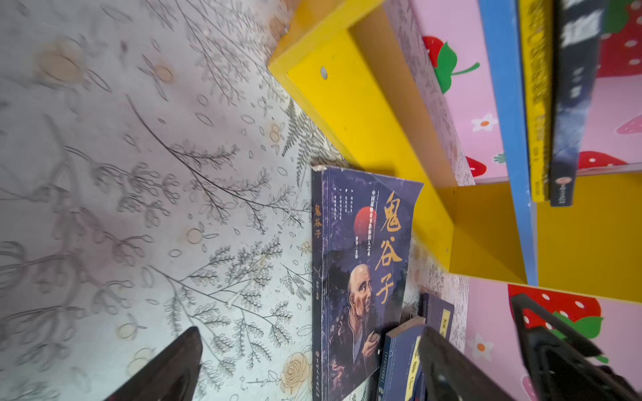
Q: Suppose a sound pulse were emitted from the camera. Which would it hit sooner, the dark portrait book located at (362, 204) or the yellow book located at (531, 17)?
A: the yellow book
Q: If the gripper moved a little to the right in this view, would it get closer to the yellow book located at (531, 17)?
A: yes
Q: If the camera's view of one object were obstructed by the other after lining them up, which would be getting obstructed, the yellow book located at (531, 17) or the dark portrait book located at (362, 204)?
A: the dark portrait book
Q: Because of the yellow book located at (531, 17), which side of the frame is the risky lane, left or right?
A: right
